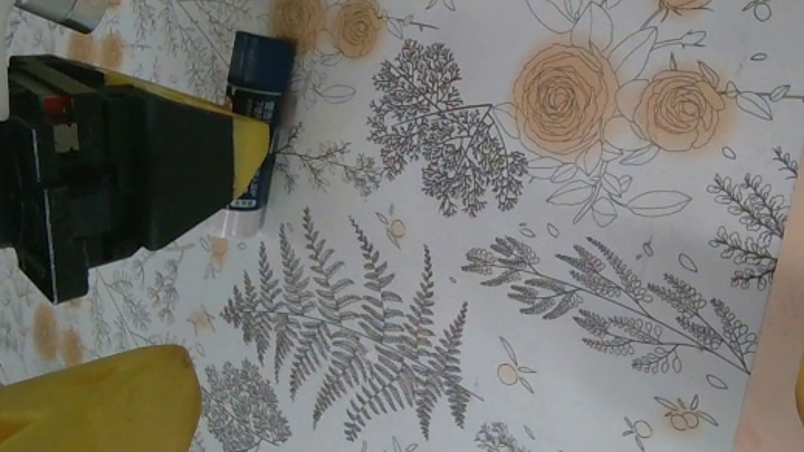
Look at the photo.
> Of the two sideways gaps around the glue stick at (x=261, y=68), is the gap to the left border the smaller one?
Yes.
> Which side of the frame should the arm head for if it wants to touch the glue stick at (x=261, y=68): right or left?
Left.
